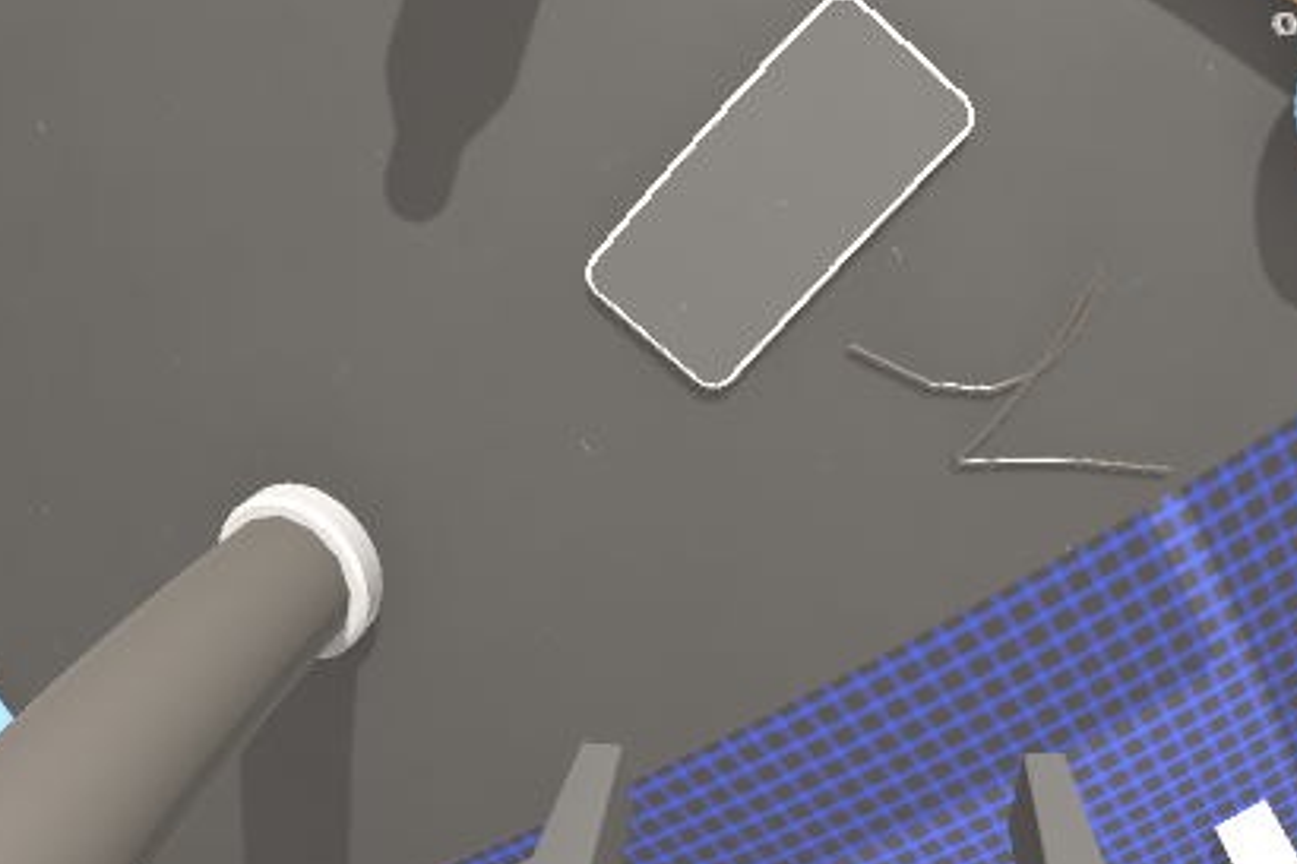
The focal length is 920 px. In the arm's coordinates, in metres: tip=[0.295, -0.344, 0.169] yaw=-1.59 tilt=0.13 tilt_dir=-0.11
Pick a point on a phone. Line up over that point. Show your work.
Phone: at (779, 191)
Spot straight below the gripper: (823, 366)
Gap right in the picture ≈ -0.017 m
Gap up in the picture ≈ 0.073 m
Picture right, in the arm's axes = (cos(yaw), sin(yaw)) = (cos(-1.59), sin(-1.59)) = (-0.019, -1.000)
Picture up, in the arm's axes = (-sin(yaw), cos(yaw)) = (1.000, -0.019)
Move = gap right × picture right + gap up × picture up = -0.017 × (-0.019, -1.000) + 0.073 × (1.000, -0.019) = (0.073, 0.016) m
Target = tip + move = (0.295, -0.344) + (0.073, 0.016) = (0.368, -0.328) m
Length of the move = √(0.073² + 0.016²) = 0.075 m
Lined up to begin with (within 0.02 m)? 0.075 ≥ 0.02, so no
